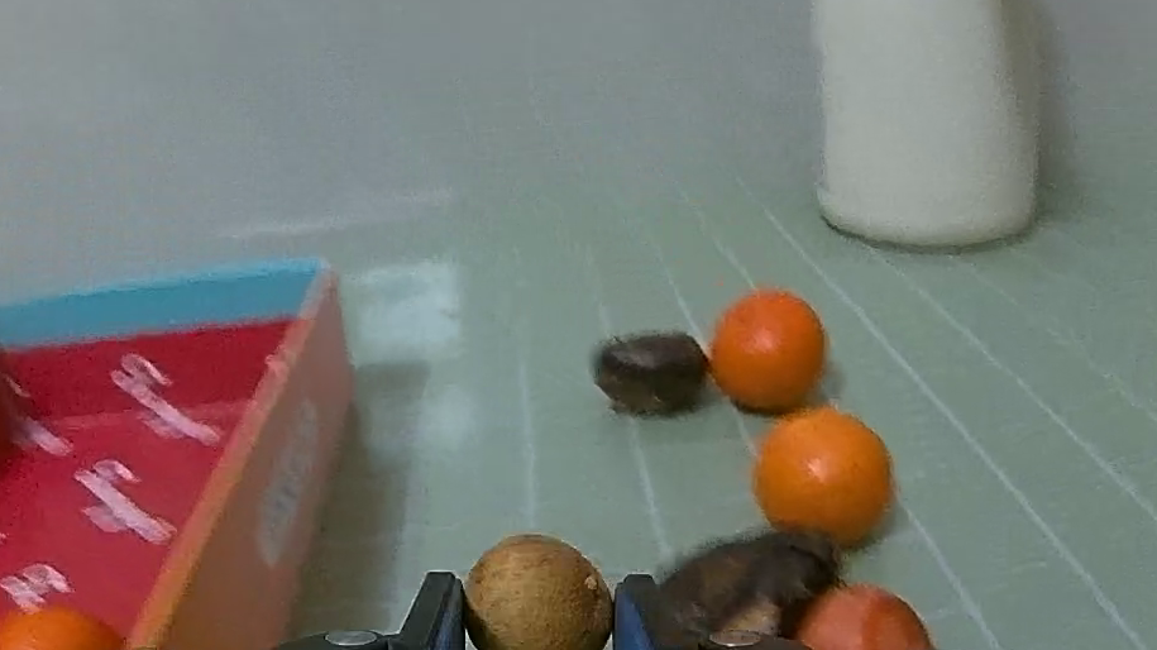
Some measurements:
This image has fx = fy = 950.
1. If the dark brown wrinkled fruit near <656, 372> were set centered on the white container near <931, 133>, would some of the white container near <931, 133> still show around it when seen from above?
1. no 2. yes
2.
2. After setting the jaws for the white container near <931, 133> and then reaching for the dark brown wrinkled fruit near <656, 372>, is the jaw gap too wide or too narrow?
1. too narrow 2. too wide
2.
